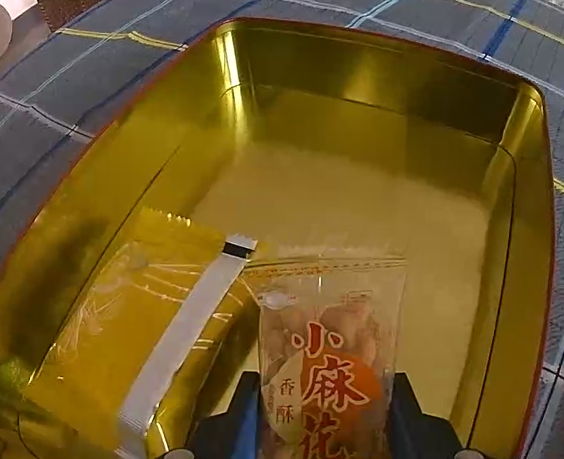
From point [153, 429], how far is point [123, 293]?
(A) 2.1 inches (B) 1.5 inches
A
Which is nearer to the camera, would you say: point [366, 140] or point [95, 76]?
(A) point [95, 76] (B) point [366, 140]
B
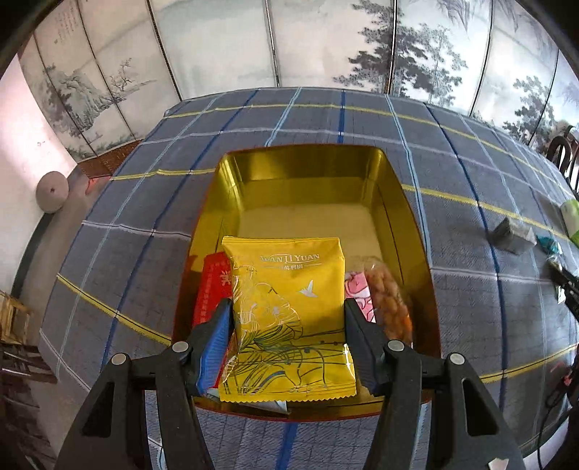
From point [326, 393], how far is point [352, 392]?
0.6 inches
Which is nearer to the camera, would you say: point [202, 243] or point [389, 384]?
(A) point [389, 384] (B) point [202, 243]
A
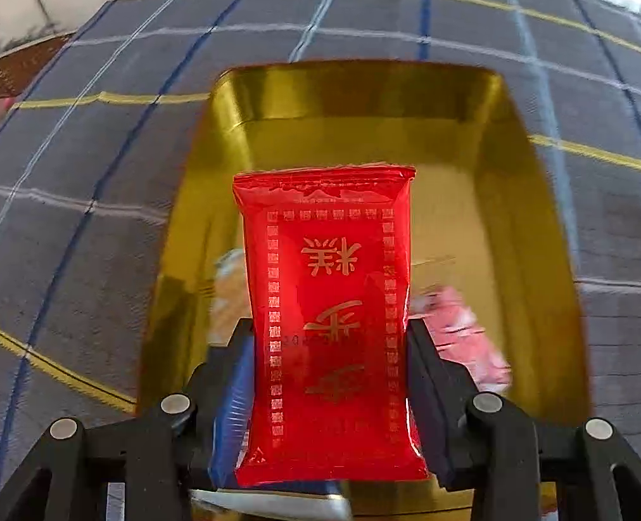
From point [590, 171], how far is point [181, 374]?
(A) 3.7 inches (B) 2.1 inches (C) 6.4 inches (D) 11.1 inches
D
Which is nearer to the camera, would you say: point [212, 372] or point [99, 103]?
(A) point [212, 372] (B) point [99, 103]
A
